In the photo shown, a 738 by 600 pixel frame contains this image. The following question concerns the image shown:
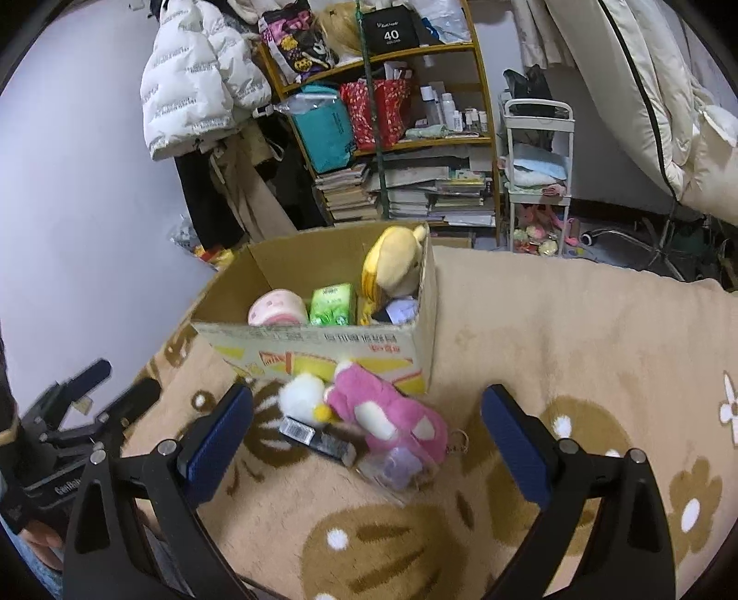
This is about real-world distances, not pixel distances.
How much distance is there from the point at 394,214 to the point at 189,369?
90.5 centimetres

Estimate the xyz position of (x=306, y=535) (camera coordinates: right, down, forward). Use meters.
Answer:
(-0.058, 0.217, 0.201)

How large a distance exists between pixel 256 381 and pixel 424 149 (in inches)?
35.38

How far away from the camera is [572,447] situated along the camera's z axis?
0.062 meters

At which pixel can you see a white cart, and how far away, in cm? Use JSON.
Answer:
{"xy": [537, 175], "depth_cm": 64.3}

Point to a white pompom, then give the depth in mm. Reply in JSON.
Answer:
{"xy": [300, 396], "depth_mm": 250}

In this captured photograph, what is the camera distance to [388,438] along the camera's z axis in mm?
219

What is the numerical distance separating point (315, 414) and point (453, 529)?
0.160m

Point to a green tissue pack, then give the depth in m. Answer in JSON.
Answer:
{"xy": [332, 304], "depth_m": 0.344}

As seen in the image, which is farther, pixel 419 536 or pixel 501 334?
pixel 501 334

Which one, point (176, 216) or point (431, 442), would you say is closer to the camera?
point (431, 442)

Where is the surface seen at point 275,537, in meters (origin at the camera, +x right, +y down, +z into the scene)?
(-0.092, 0.229, 0.202)

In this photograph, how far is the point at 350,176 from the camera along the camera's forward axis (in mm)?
964

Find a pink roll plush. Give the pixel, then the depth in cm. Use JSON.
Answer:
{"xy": [276, 308], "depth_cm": 31.9}

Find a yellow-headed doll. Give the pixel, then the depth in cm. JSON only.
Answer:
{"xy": [396, 265], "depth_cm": 23.7}

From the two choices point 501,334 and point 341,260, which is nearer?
point 501,334

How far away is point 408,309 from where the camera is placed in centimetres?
27.0

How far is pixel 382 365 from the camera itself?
0.773 ft

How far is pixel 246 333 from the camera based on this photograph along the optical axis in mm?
245

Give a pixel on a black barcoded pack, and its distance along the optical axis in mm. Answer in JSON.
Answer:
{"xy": [318, 436], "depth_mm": 222}

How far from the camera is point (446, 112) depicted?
78.4 centimetres

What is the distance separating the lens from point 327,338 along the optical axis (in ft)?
0.724

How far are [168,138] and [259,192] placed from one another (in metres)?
0.484
